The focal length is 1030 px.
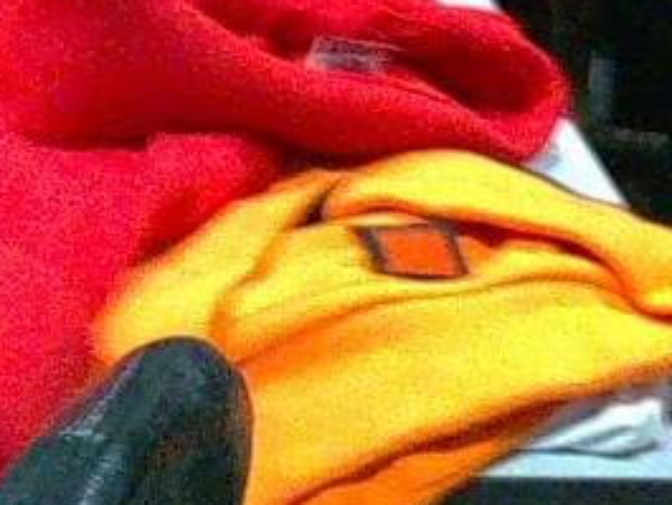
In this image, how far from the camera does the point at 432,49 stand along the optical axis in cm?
39.3

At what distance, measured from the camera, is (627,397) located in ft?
0.756

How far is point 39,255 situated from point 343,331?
63 millimetres

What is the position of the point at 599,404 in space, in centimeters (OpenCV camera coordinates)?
(6.0, 3.5, 22.7)

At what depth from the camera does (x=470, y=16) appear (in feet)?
1.312

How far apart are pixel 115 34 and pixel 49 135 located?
30 mm

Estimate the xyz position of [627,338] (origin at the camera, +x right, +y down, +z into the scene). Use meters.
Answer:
(0.067, 0.020, 0.233)

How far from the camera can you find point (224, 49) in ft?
0.904

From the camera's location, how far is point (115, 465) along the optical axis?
7.4 cm

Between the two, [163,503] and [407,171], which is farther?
[407,171]

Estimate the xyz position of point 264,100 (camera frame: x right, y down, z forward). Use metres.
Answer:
(-0.018, -0.040, 0.283)

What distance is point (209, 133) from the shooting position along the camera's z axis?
280 millimetres

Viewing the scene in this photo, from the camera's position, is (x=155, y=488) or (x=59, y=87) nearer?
(x=155, y=488)

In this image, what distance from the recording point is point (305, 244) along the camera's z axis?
25.2 centimetres

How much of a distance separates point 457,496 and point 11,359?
92mm

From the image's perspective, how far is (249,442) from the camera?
10.1 cm

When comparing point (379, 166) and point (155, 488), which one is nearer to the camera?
point (155, 488)

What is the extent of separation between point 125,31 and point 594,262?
130 mm

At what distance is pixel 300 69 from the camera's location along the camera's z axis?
291 millimetres

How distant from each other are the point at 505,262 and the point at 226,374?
0.543 feet

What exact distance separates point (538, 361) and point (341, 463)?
0.051 metres
